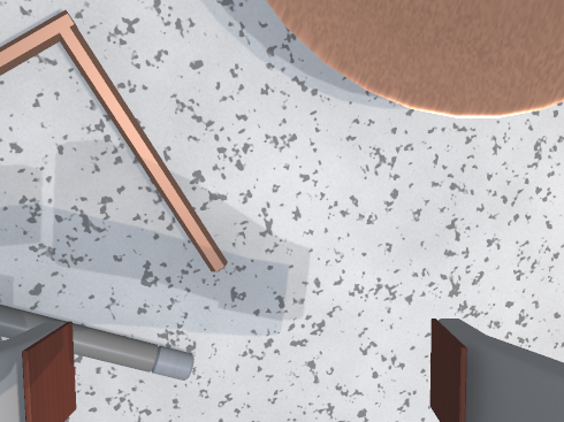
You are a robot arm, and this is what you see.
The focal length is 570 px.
The hex key near [112, 106] to the pen near [24, 320], how far (centimeters)? Answer: 6.9 cm
The point at [71, 112] to the point at [413, 212], how far (centimeters)? Answer: 11.6 cm
The point at [458, 58] to the point at [536, 6], how far (centimeters)? Answer: 3.4 cm
The point at [165, 329] to the point at [378, 380], how far (centimeters)? Answer: 8.1 cm
Depth of the point at [71, 112] from the viewer (centimeters)? Answer: 16.9 cm
Tell me the distance from the viewpoint to the point at [402, 411]. Answer in centimeters. Answer: 21.5 cm
What's the range from the camera to the hex key near [112, 106] (centimeters)? Answer: 16.6 cm
Depth estimate for the pen near [24, 320], please. Answer in centimeters. Answer: 17.1 cm
